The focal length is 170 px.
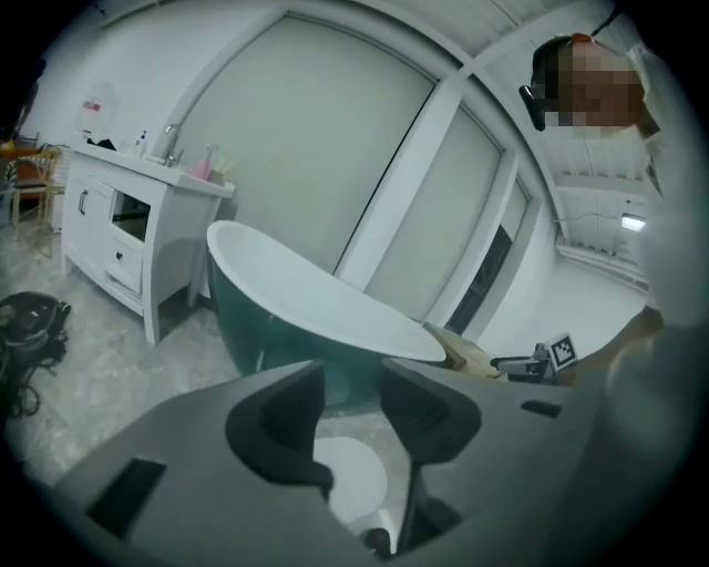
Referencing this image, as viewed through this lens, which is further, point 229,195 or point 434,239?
point 434,239

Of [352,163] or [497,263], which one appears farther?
[497,263]

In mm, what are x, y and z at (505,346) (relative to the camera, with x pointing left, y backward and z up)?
(-2399, -2022, -1051)

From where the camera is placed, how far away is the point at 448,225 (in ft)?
4.372

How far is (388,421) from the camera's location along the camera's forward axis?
837 mm

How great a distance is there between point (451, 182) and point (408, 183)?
559mm

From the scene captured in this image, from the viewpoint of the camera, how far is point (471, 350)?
102.4cm

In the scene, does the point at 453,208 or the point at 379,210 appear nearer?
the point at 379,210

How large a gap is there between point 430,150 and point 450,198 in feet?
1.550

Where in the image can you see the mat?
[352, 483]

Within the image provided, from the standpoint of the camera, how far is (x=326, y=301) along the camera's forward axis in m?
0.998

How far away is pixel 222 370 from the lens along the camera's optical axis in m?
0.652

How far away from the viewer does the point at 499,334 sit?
1869mm

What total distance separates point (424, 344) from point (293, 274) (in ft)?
2.955

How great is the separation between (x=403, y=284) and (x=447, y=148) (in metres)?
1.256

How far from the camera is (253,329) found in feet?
1.099

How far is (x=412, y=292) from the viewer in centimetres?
144.4

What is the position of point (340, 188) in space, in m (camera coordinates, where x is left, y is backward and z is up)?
(0.096, -1.047, 0.620)
